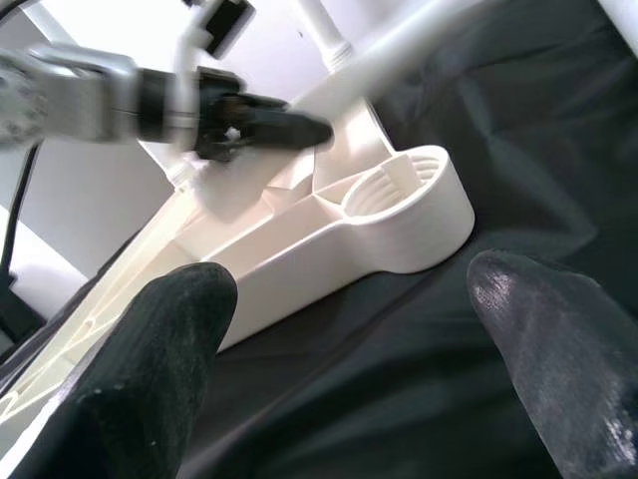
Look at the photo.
Pixel <404, 400> and pixel <235, 79> differ in depth, and the closer of them is pixel <404, 400>.
The scene depth at pixel <368, 295> is 19.4 cm.
The z-distance from the camera to pixel <379, 295> is 18.9 cm.
The vector from pixel <404, 400> to pixel <169, 356> has a length of 8.9 cm.
Pixel <118, 350> lies at roughly 6.3 cm from the camera.
The z-distance from the camera to pixel <515, 269> is 8.1 cm.
